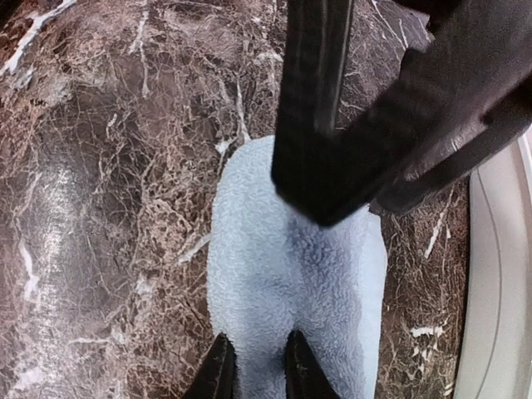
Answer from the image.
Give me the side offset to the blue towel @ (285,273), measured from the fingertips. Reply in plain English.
Maybe 0.4 inches right.
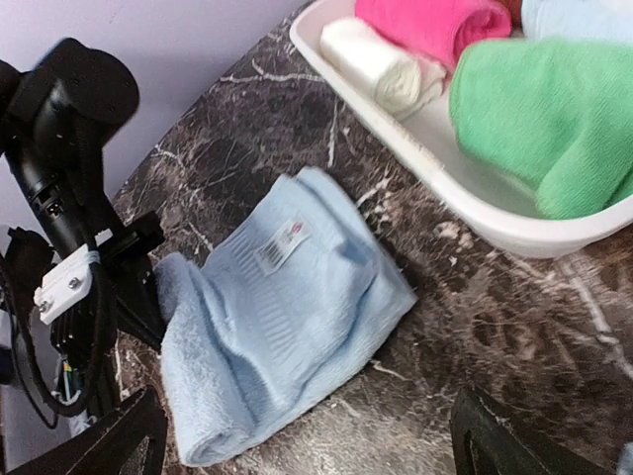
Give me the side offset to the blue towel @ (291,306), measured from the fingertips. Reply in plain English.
Maybe 0.5 inches left.
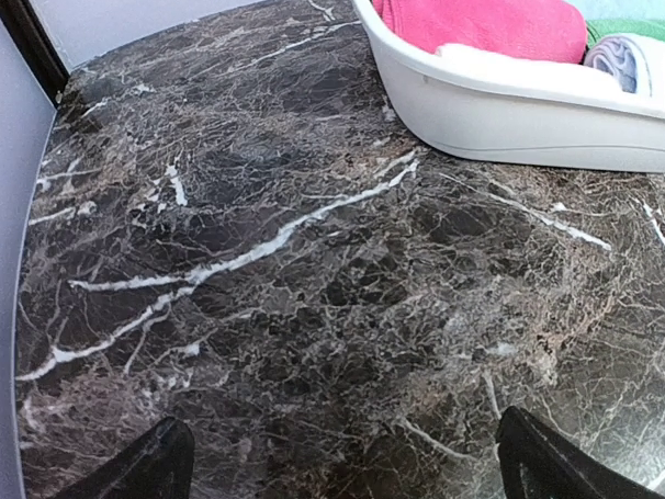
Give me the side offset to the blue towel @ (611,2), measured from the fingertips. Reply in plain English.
Maybe 9.8 inches right.
